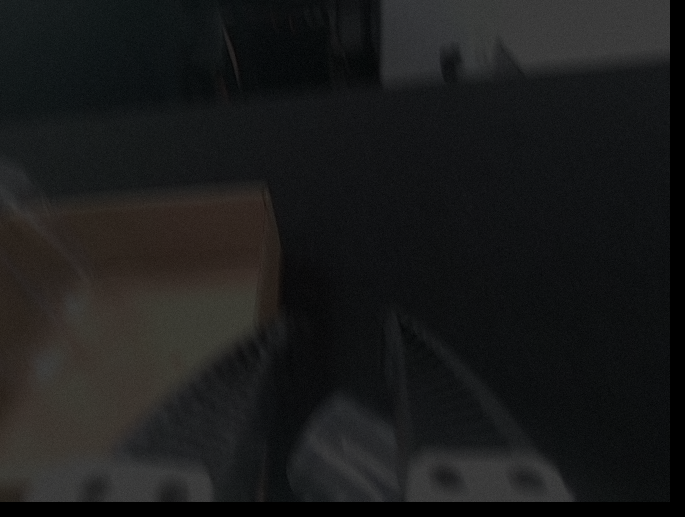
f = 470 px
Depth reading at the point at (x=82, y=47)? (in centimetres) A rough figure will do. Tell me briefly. Roughly 65 centimeters.
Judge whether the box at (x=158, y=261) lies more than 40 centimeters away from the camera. no
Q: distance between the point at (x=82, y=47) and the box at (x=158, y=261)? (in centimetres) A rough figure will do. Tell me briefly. Around 51 centimeters, point to point.
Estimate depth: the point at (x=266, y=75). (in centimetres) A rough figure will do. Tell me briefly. Close to 159 centimeters.
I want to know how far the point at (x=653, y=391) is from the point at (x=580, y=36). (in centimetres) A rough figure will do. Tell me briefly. 85 centimeters
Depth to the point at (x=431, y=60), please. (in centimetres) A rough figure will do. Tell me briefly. Approximately 163 centimeters.
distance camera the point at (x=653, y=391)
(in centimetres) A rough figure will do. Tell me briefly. Around 21 centimeters.
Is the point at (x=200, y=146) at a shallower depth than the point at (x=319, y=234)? no
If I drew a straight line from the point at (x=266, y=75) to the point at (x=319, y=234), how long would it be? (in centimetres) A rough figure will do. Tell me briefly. It comes to 142 centimeters.
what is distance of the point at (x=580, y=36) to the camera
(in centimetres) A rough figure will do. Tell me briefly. Roughly 87 centimeters.
